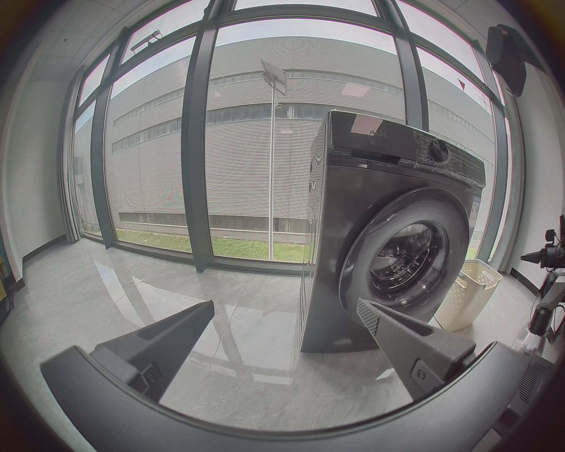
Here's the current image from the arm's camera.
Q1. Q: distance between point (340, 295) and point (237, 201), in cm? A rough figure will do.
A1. roughly 88 centimetres

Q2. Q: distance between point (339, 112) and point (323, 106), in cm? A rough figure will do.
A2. roughly 73 centimetres

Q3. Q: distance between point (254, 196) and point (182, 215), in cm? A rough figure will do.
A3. roughly 64 centimetres

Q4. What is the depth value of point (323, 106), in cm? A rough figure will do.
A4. 79 centimetres or so.

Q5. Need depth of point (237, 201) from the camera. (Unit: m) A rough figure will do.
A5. Depth: 1.03 metres.

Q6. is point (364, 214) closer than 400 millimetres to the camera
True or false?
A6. True

